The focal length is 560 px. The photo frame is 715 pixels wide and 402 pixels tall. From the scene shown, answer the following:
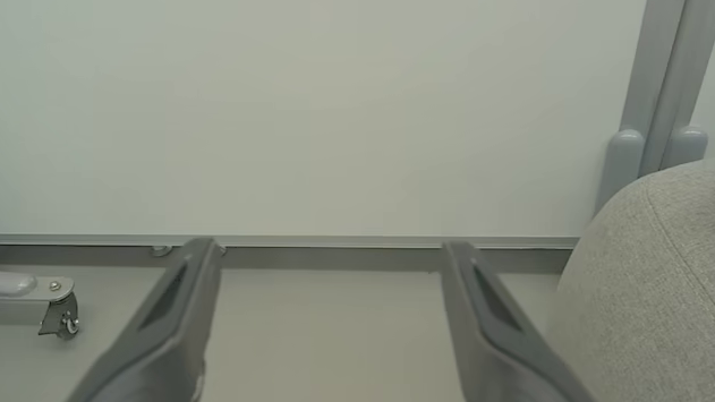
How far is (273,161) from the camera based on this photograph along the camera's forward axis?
0.770 meters

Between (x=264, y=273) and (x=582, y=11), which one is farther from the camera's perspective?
(x=264, y=273)

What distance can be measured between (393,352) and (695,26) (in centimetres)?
51.2

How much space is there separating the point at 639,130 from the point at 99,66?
2.245 feet

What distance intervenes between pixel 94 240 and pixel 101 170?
0.463 feet

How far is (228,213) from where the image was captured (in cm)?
82.2

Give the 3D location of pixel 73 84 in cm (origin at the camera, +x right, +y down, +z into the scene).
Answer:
(-38.5, -15.9, 73.9)

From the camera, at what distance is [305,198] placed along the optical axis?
2.614ft

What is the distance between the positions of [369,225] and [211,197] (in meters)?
0.237

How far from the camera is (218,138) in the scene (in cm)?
76.1

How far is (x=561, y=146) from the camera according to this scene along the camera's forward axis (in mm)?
725

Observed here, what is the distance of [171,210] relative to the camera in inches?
32.65

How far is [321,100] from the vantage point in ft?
2.368

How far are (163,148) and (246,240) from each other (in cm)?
18.2

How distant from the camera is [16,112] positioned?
0.767m

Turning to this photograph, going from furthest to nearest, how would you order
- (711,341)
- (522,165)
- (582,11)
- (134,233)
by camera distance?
(134,233), (522,165), (582,11), (711,341)

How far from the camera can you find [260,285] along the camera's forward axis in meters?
0.877

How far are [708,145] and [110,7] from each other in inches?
29.45

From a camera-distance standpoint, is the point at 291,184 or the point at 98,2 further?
the point at 291,184

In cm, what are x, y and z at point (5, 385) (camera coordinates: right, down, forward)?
(-49.5, 25.8, 72.0)

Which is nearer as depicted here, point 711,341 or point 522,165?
point 711,341

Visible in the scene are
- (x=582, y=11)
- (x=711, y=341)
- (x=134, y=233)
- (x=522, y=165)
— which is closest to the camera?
(x=711, y=341)

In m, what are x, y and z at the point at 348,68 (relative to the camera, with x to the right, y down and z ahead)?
(-0.013, -0.161, 0.698)
